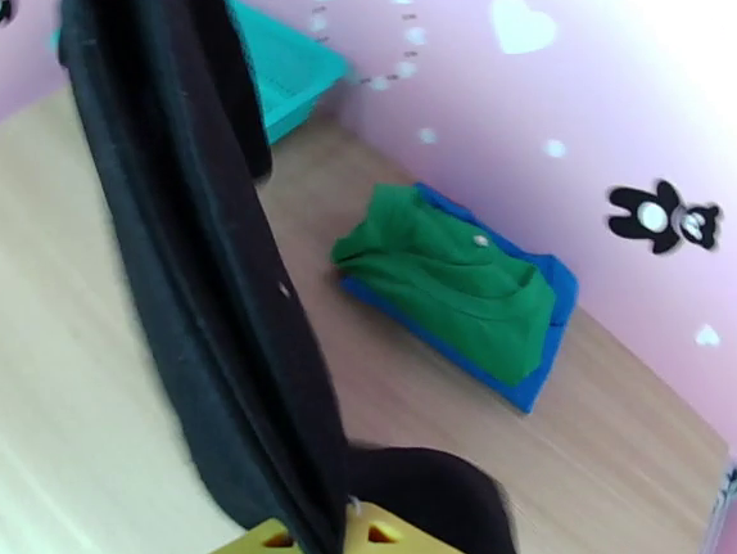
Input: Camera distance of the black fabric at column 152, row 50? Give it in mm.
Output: Roughly 65 millimeters from the viewpoint.
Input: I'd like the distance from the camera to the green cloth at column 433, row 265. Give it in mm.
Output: Somewhere near 565 millimeters.
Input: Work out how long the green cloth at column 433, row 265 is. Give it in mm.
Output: Roughly 233 millimeters.
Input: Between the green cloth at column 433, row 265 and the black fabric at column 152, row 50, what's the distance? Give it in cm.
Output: Roughly 51.9 centimeters.
